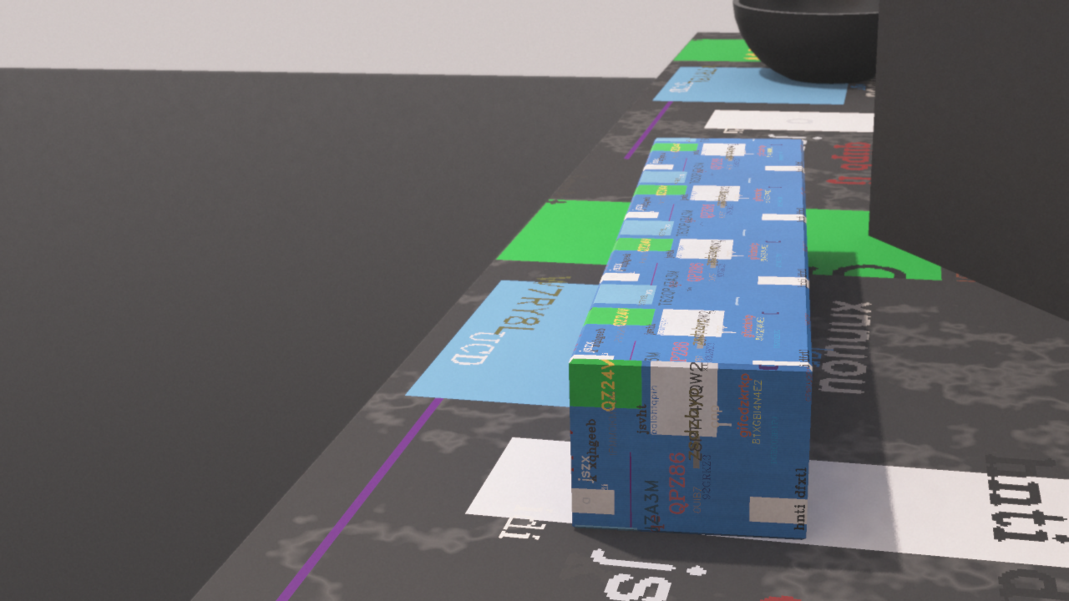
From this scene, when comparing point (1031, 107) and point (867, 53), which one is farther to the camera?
point (867, 53)

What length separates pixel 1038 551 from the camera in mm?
274

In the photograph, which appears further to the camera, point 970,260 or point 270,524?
point 970,260

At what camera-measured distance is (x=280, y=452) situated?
2274 mm

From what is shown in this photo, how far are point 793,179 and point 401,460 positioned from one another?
0.144 meters

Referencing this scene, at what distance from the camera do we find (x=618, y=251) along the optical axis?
34.0 centimetres

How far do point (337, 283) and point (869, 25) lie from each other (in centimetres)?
245.6

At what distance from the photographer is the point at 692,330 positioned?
0.947 ft

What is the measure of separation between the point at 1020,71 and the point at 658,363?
0.582ft

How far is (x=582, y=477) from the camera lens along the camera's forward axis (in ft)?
0.930

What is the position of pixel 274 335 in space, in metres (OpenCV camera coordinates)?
(-0.494, 0.067, 2.774)

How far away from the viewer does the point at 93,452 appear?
7.516ft

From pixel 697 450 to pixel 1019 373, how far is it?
0.391 ft

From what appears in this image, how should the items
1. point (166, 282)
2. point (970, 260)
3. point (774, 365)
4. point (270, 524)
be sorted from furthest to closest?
point (166, 282) > point (970, 260) > point (270, 524) > point (774, 365)

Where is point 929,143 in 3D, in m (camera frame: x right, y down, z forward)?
(0.118, -0.047, 0.435)

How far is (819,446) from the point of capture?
0.321 m

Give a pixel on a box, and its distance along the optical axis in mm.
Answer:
(700, 351), 278 mm

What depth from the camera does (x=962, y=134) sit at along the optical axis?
16.54 inches
